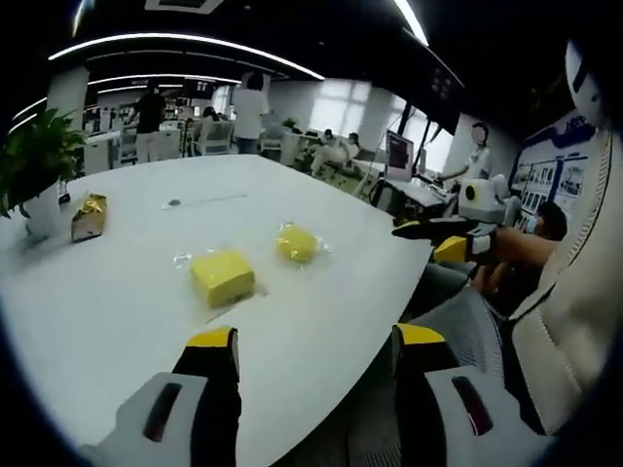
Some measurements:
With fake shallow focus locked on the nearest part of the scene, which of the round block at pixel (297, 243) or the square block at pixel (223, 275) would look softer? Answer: the round block
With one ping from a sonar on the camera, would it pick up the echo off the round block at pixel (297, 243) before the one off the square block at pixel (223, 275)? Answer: no
